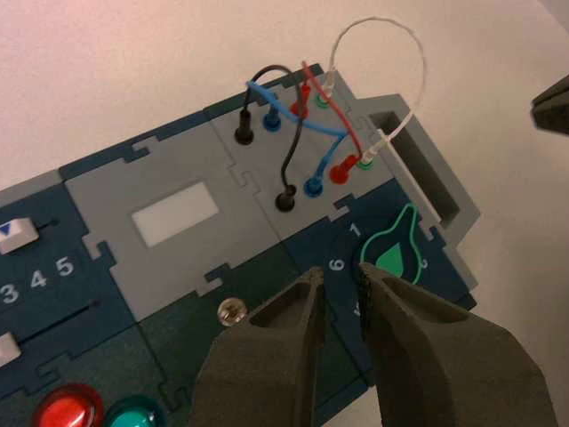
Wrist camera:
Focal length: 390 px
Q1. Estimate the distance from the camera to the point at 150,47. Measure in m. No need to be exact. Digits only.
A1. 0.38

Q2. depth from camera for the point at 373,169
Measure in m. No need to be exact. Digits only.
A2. 0.28

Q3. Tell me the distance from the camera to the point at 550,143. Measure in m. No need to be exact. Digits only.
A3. 0.42

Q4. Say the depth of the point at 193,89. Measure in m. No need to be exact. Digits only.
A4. 0.37

